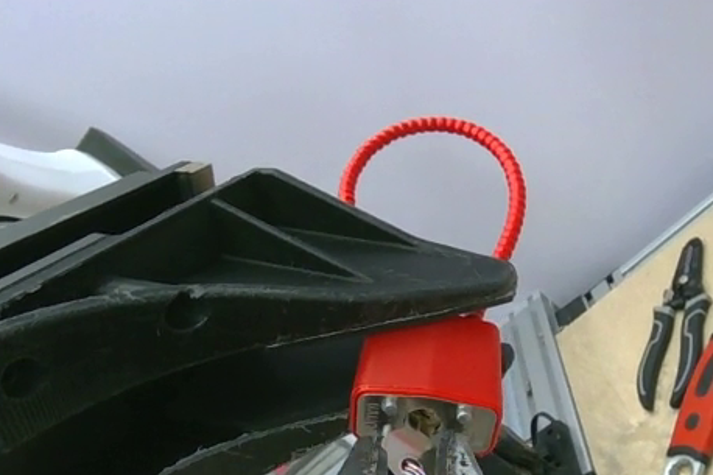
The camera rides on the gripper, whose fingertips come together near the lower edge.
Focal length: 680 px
Question: Depth estimate for the red lock located at (x=430, y=365), please. (in m)
Answer: 0.151 m

Question: How far does the red lock located at (x=430, y=365) sit to either side of the jaws, in m?
Answer: right 0.003 m

